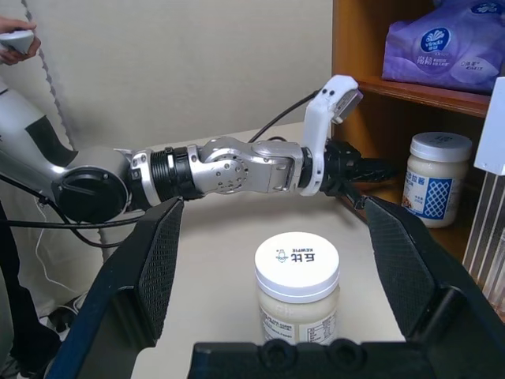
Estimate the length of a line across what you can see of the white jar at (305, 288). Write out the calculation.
Physical size ≈ 5.4 cm
Endpoints: (258, 288), (338, 288)
Apparent size = 338 − 258 = 80 px
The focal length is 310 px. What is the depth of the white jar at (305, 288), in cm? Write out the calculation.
Distance = focal length × physical size ÷ apparent size = 310 × 5.4 ÷ 80 = 20.9 cm
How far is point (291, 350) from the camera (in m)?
0.061
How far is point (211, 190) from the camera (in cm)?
32.5
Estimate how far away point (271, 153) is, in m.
0.325
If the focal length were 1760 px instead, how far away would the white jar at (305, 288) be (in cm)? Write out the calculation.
Distance = focal length × physical size ÷ apparent size = 1760 × 5.4 ÷ 80 = 118.8 cm
